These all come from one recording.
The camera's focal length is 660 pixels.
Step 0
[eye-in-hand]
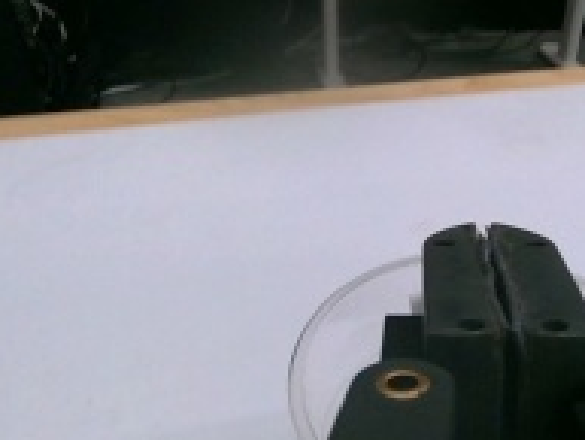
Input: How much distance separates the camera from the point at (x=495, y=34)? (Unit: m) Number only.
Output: 2.068
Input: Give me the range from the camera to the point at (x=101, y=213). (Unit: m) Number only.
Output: 0.322
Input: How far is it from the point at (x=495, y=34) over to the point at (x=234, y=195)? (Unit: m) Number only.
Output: 1.961
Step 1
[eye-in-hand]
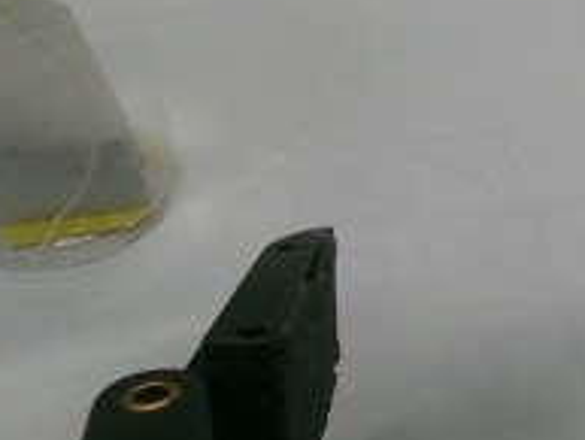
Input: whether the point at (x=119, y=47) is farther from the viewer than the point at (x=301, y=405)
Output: yes
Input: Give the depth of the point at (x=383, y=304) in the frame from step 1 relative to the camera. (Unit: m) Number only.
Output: 0.138
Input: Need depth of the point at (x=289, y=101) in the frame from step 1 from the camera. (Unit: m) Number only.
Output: 0.182
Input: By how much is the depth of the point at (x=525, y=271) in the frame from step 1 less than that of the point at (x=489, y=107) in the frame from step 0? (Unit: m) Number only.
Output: 0.247
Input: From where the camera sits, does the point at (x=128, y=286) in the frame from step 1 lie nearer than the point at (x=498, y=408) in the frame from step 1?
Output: no
